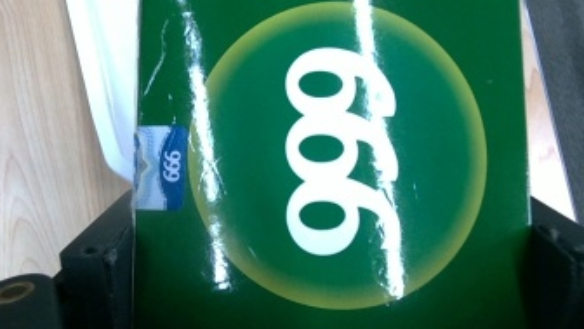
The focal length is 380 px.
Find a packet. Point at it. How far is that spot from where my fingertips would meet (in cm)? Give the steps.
Where the fingertips would meet: at (319, 201), depth ≈ 11.2 cm
Packet: at (332, 192), depth ≈ 7.4 cm
Forward = object depth − fingertip depth = 7.4 − 11.2 = -3.8 cm
Right of the fingertips ≈ 0.0 cm
Down from the fingertips ≈ -0.4 cm
Distance = √(forward² + right² + down²) = √((-3.8)² + 0.0² + (-0.4)²) = 3.8 cm
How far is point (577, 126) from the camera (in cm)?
114.8
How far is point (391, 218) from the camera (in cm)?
7.4
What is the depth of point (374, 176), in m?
0.074
